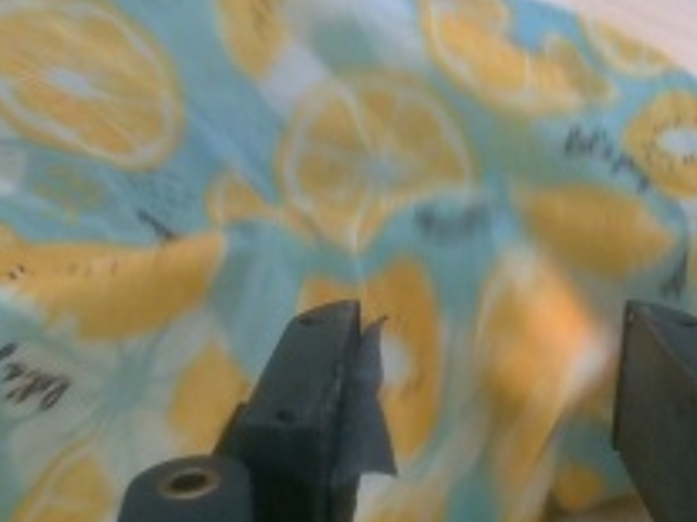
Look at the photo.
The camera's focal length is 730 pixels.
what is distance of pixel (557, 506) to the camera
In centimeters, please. The camera is 20.9 cm from pixel (557, 506).
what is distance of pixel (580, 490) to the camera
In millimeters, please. It's about 200 mm away.
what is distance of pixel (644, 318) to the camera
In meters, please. It's 0.092 m away.
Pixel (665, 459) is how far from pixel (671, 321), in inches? Close to 0.7 in.
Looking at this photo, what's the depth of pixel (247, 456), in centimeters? Roughly 6.9 cm.
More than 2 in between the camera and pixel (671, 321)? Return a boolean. True
